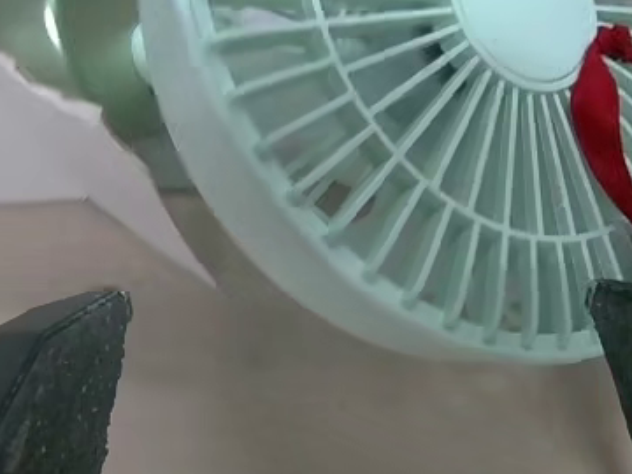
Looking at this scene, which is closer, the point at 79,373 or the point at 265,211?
the point at 79,373

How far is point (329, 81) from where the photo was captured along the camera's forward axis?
0.112 metres

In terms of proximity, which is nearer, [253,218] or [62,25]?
[253,218]

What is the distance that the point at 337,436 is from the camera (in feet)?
0.564

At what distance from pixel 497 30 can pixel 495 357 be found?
0.062 metres

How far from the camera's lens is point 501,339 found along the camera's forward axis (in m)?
0.120

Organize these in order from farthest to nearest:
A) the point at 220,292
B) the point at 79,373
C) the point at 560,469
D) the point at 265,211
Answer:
the point at 220,292 → the point at 560,469 → the point at 265,211 → the point at 79,373

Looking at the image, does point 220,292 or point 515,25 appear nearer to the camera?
point 515,25

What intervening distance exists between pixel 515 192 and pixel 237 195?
0.171 feet

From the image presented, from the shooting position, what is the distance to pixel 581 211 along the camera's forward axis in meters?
0.133

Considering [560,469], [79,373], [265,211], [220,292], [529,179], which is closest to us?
[79,373]

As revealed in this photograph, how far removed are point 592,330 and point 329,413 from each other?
0.073 meters

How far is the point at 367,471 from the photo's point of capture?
0.167 metres

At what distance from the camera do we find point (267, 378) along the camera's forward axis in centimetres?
18.1

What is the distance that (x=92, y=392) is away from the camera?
8.5 cm

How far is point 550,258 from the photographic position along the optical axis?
0.417 feet

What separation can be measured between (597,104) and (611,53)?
0.017 meters

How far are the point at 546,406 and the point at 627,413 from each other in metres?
0.078

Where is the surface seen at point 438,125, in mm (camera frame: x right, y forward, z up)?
(22, 125, 20)

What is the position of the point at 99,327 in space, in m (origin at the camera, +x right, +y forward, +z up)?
(-0.028, 0.090, -0.012)

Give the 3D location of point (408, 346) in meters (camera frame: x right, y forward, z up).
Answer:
(0.016, 0.122, -0.019)

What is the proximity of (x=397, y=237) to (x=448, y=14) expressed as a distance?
4.6 centimetres

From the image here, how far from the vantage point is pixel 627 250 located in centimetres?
13.7
